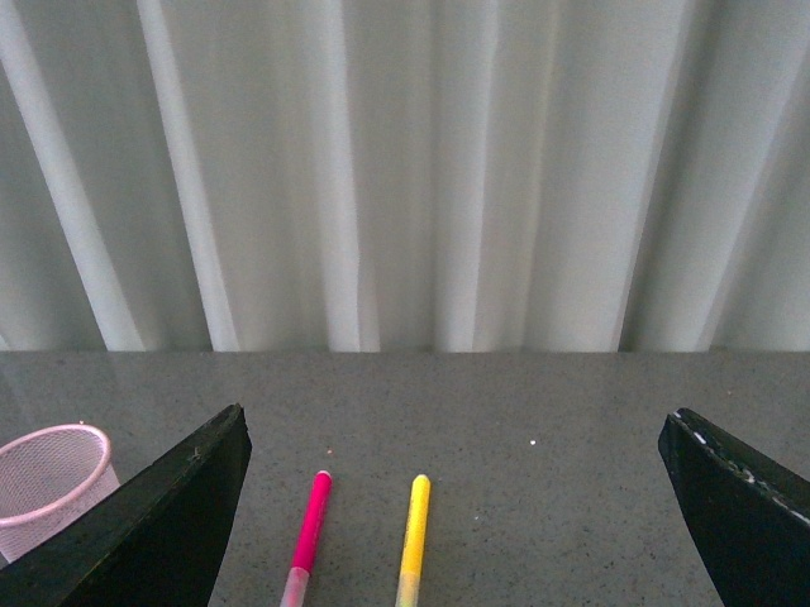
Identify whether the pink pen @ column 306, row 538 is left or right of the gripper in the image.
left
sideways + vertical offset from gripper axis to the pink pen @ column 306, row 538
left 86mm, down 285mm
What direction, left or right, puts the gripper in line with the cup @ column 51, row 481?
left
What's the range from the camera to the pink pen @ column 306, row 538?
396mm
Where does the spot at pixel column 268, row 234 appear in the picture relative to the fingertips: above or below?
above
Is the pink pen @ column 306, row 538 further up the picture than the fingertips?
no
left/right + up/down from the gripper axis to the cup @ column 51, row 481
left 273mm, down 227mm
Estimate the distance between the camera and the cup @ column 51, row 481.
372mm
